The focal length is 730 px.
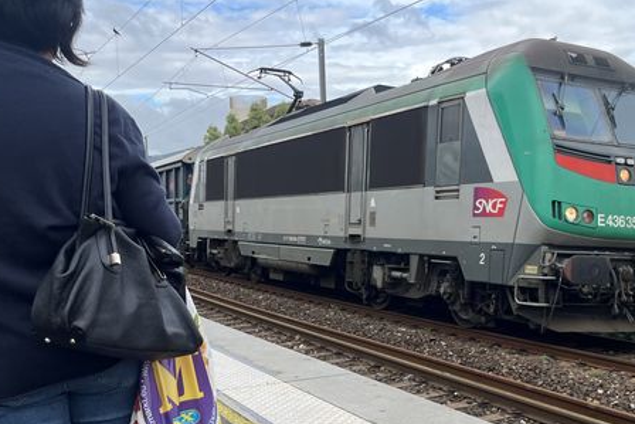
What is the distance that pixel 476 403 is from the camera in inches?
243

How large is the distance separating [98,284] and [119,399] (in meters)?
0.37

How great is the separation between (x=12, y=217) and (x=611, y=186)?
776 cm

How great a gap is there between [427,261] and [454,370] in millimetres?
2810

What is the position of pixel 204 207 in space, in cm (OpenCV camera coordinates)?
(-283, -11, 1838)

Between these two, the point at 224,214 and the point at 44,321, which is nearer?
the point at 44,321

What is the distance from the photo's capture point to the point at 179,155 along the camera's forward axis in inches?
892

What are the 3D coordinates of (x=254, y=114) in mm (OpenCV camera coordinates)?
(-4232, -6544, 49304)

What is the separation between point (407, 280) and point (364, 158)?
193 centimetres

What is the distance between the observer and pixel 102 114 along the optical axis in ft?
5.78

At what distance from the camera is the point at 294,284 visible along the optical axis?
642 inches

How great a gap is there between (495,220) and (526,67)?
1731 millimetres

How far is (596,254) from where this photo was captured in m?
8.04

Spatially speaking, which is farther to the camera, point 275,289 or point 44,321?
point 275,289

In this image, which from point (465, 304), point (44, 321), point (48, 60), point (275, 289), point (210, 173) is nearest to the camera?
point (44, 321)

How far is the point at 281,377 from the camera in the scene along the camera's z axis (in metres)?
6.53

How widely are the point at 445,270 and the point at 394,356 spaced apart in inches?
85.2

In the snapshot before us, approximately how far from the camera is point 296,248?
518 inches

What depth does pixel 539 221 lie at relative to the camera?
7.82m

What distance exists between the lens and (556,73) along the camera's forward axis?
857 cm

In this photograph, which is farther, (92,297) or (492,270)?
(492,270)

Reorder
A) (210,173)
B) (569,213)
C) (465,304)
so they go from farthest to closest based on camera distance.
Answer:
(210,173)
(465,304)
(569,213)

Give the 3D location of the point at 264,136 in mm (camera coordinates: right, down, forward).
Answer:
(-1066, -1501, 14723)
